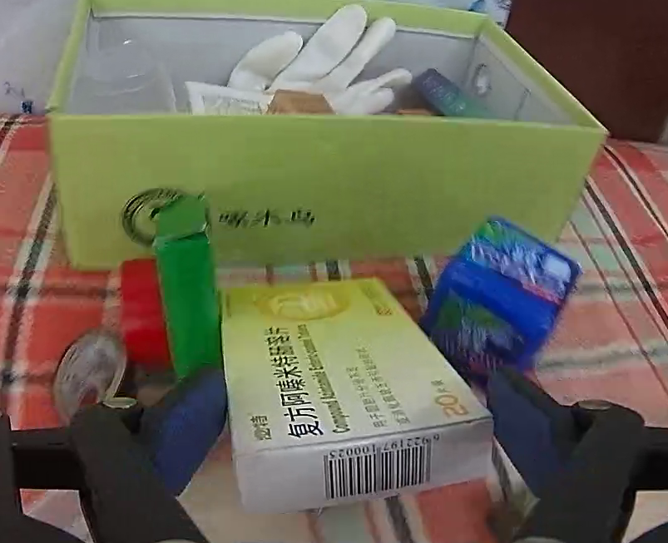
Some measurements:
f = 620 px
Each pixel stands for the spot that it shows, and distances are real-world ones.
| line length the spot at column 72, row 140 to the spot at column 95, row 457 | 18.2 cm |
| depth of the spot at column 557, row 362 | 30.1 cm |
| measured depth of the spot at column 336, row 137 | 26.4 cm |
